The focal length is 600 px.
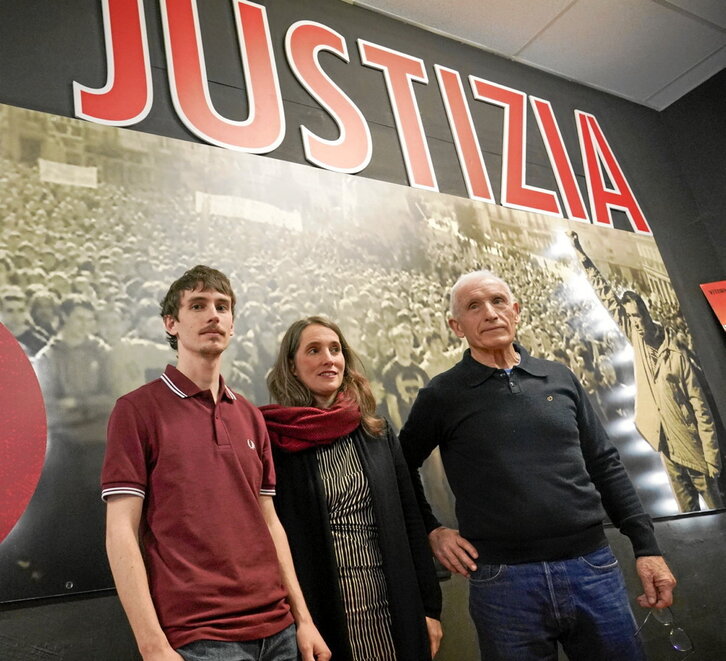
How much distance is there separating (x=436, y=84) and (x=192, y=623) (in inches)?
104

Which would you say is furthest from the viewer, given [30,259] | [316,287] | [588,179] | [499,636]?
[588,179]

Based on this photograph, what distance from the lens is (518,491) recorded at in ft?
5.00

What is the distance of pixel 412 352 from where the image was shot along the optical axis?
7.31 ft

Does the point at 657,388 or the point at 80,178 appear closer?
the point at 80,178

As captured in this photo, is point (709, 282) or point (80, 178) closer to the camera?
point (80, 178)

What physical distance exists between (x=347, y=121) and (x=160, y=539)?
190cm

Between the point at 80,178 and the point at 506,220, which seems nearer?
the point at 80,178

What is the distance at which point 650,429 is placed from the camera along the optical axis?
8.70ft

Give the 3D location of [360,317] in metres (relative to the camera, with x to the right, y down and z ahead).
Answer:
(-0.01, -0.05, 2.16)

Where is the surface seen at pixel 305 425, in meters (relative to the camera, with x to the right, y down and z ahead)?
(-0.15, 0.24, 1.52)

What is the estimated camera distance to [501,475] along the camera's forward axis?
1.55 metres

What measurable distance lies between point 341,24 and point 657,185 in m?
2.06

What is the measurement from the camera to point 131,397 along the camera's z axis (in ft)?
4.23

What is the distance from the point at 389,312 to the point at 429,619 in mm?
1081

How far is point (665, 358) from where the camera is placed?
2.89 metres

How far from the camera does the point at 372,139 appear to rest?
257 cm

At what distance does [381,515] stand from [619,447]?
1.52 meters

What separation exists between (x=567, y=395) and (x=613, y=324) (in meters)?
1.24

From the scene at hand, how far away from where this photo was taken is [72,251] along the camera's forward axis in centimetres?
175

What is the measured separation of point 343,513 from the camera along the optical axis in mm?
1467

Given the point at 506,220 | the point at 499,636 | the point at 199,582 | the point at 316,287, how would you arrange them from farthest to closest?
the point at 506,220 > the point at 316,287 > the point at 499,636 > the point at 199,582

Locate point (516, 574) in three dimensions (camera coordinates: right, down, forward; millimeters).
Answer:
(375, 596, 1467)
